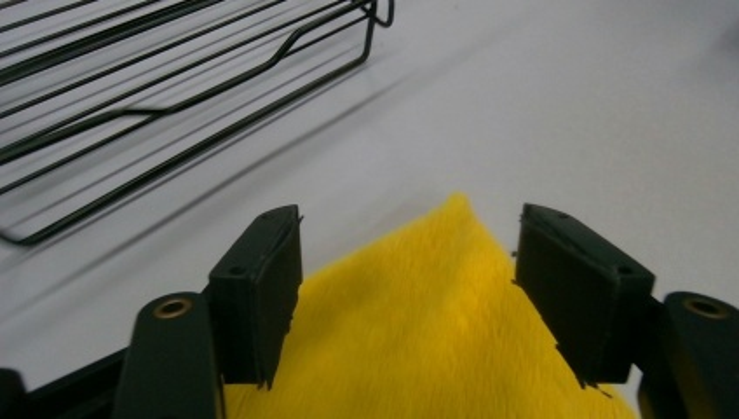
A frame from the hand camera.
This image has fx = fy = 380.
line length point x=74, y=288 to point x=706, y=107 (meters)	0.365
which nearer point x=232, y=309 or point x=74, y=288	point x=232, y=309
Euclidean point x=67, y=344–point x=232, y=309 (meters)	0.119
less depth (point x=706, y=107 vs point x=480, y=254)	point x=480, y=254
range offset point x=325, y=151 behind point x=713, y=339 (meters)	0.140
distance from camera to point x=67, y=344 (meters)	0.141
point x=325, y=151 distance from point x=480, y=254 (meters)	0.093
